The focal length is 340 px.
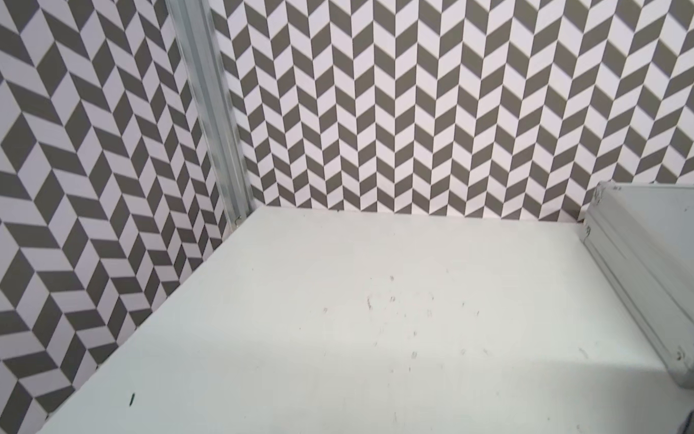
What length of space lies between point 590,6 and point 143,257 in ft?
1.90

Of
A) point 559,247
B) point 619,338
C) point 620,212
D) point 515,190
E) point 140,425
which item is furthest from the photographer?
point 515,190

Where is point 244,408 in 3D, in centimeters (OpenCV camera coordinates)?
(-7.9, 13.8, 25.4)

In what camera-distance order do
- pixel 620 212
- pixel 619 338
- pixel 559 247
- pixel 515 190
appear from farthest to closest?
pixel 515 190 > pixel 559 247 > pixel 620 212 > pixel 619 338

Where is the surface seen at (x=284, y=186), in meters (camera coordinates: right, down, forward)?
(-0.100, -0.044, 0.558)

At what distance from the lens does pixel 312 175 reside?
1.776 feet

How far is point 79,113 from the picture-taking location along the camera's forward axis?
1.087ft

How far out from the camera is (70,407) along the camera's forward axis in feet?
0.86

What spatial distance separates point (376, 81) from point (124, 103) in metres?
0.30

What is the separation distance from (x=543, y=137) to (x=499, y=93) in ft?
0.28

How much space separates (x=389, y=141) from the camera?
498 millimetres

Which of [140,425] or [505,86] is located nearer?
[140,425]

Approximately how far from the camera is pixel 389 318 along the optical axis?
32.9 centimetres

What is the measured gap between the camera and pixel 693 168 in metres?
0.46

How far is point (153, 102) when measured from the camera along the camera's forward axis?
1.384 ft

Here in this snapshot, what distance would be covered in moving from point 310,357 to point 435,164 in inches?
12.68

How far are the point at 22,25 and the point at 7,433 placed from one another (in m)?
0.31

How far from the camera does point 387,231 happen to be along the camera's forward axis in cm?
47.6

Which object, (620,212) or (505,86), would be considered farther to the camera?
(505,86)

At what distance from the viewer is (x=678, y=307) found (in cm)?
27.2

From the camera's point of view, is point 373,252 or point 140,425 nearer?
point 140,425

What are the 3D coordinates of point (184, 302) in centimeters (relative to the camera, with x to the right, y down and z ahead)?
(-17.2, 8.6, 36.0)
